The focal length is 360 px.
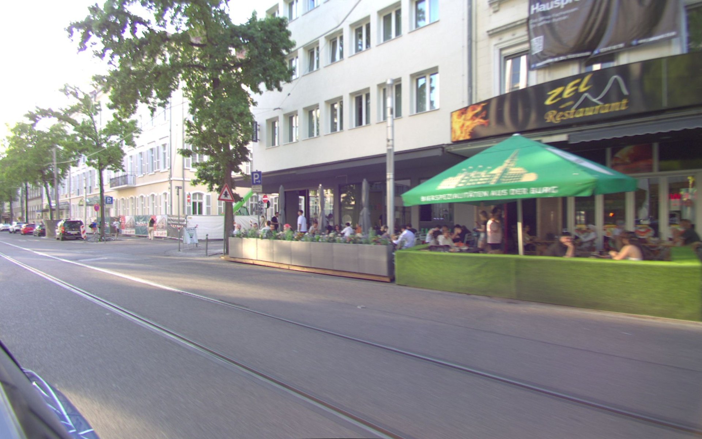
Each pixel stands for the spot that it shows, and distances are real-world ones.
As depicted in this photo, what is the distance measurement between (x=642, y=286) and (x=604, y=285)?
0.49 metres

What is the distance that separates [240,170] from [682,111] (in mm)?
15124

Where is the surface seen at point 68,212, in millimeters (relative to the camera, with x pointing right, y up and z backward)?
(-40486, 821, -53320)

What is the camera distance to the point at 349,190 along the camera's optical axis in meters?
18.2

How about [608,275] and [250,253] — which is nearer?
[608,275]

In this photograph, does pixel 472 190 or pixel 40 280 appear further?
pixel 40 280

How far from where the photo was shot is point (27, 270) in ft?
40.9

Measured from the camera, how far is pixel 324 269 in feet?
34.8

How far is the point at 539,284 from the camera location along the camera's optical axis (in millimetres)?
6772

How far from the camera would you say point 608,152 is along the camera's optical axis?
10.5 meters

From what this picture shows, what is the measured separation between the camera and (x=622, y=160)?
34.0 feet

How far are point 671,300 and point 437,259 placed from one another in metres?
3.86

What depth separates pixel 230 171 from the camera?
52.4 ft

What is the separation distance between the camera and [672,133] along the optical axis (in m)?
9.17

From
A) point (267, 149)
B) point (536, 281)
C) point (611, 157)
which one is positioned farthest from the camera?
point (267, 149)

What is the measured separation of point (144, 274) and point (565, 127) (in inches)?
482

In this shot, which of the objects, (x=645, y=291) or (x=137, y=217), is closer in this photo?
(x=645, y=291)

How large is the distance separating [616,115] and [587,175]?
12.2 feet

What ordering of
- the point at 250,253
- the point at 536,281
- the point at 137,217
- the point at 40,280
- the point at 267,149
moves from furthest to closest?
1. the point at 137,217
2. the point at 267,149
3. the point at 250,253
4. the point at 40,280
5. the point at 536,281

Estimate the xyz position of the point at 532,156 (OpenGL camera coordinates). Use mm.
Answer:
(3785, 1218, -7386)

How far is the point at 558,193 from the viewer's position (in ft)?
20.6

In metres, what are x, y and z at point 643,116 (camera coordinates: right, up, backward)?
(6.76, 2.25, -8.27)

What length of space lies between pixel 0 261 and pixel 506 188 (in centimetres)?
1968
